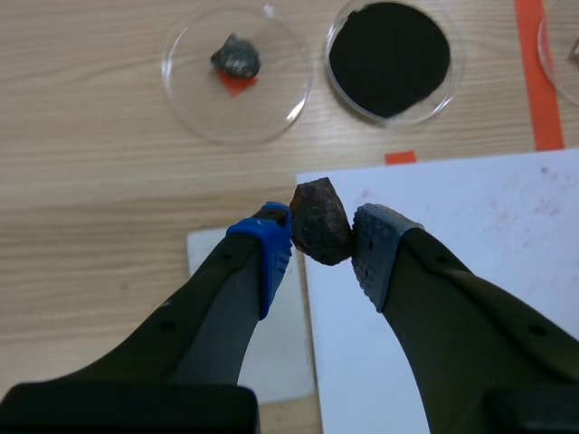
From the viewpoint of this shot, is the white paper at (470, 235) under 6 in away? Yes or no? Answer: No
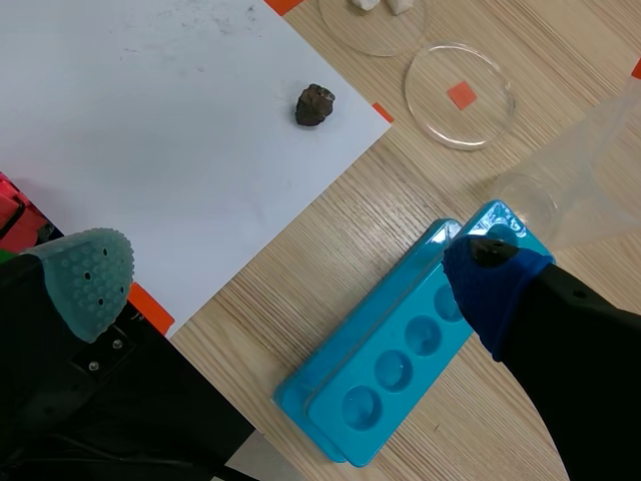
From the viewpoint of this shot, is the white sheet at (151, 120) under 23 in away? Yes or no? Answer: Yes
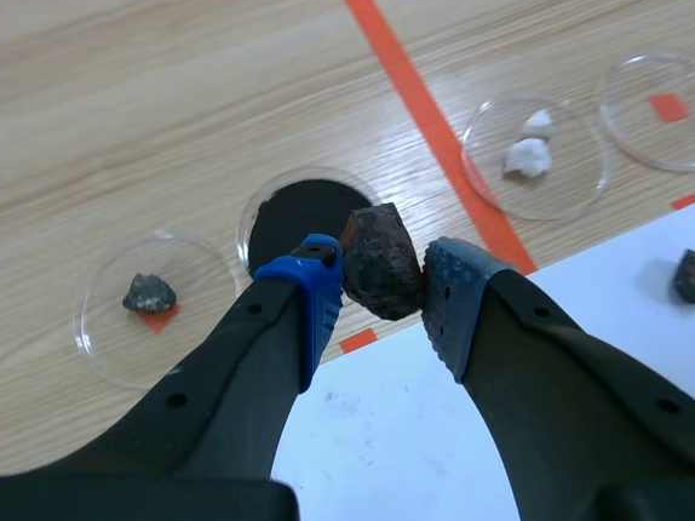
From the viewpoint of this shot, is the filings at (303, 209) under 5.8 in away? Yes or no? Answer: No
